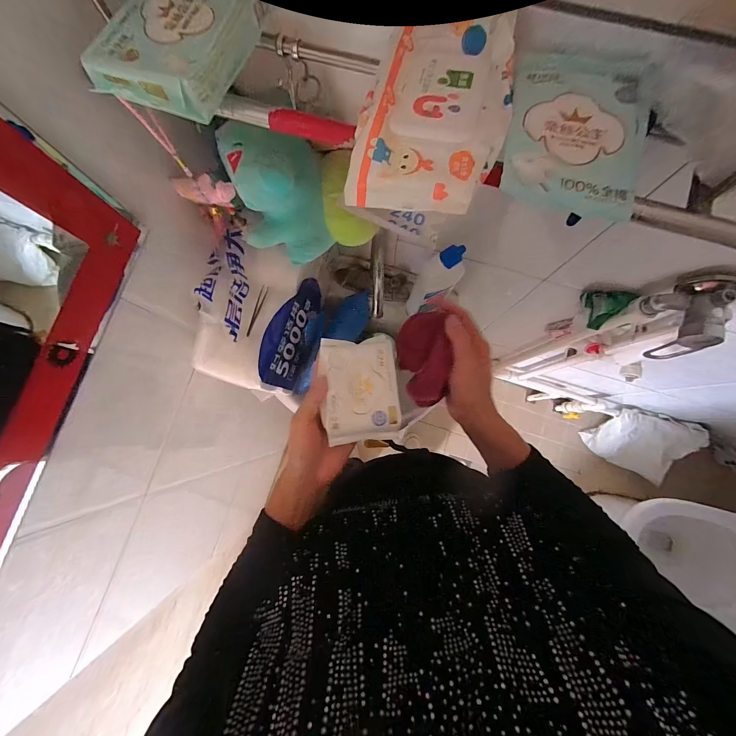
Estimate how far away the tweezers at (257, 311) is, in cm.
53.1
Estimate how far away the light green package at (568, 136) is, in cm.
24.9
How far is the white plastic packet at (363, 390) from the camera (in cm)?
37.8
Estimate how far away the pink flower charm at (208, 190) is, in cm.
40.5
